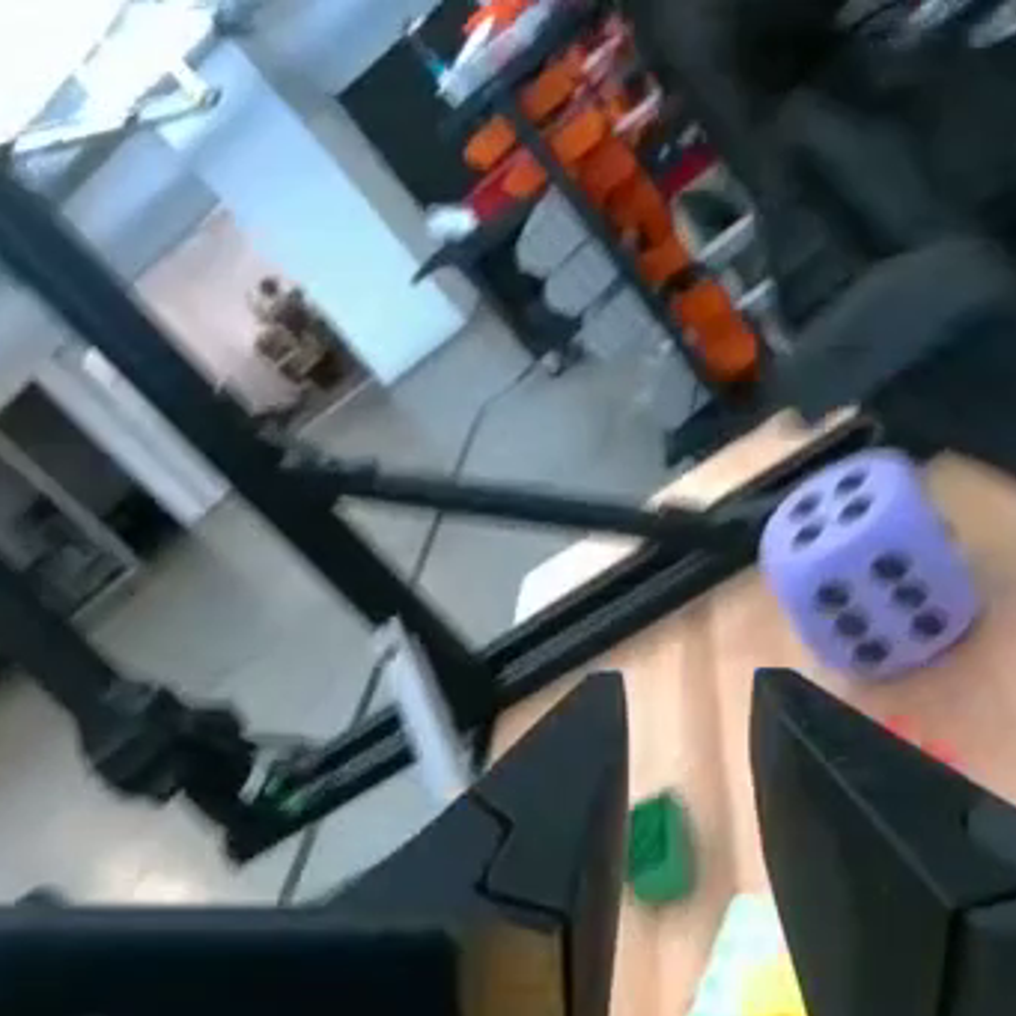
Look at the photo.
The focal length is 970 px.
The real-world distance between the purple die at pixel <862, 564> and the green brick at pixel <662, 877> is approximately 17.0cm.
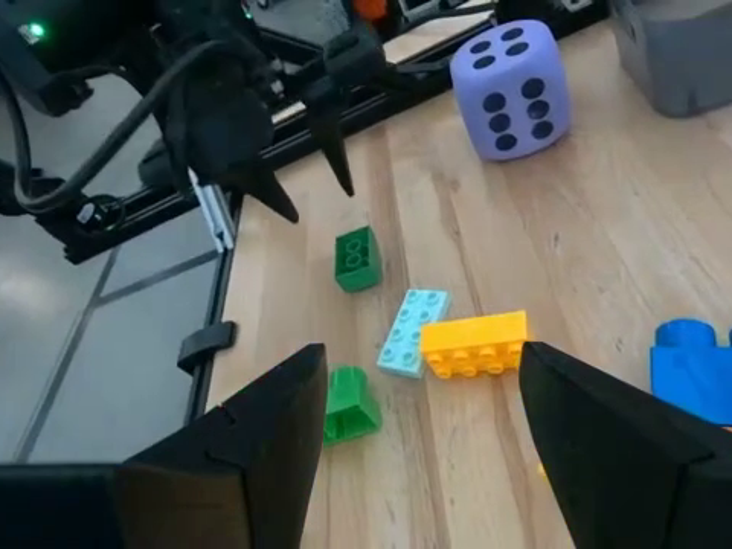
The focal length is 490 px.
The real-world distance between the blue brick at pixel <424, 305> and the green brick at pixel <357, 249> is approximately 8.1cm.
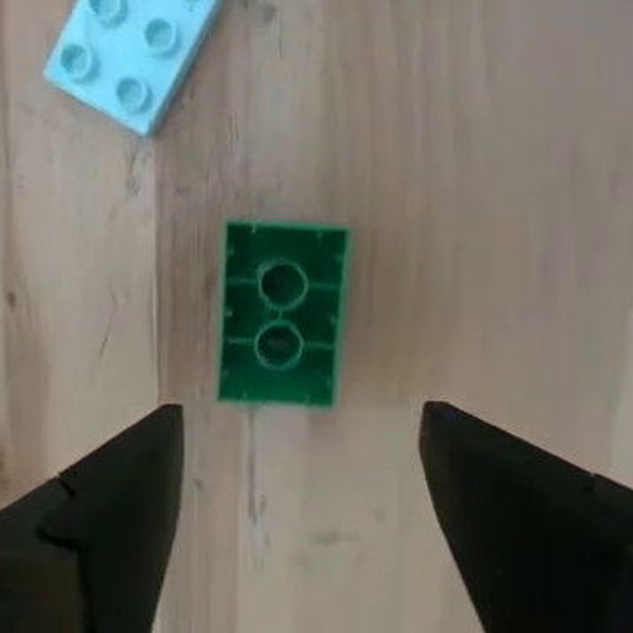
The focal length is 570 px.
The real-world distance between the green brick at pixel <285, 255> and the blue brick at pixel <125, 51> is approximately 6.8cm.
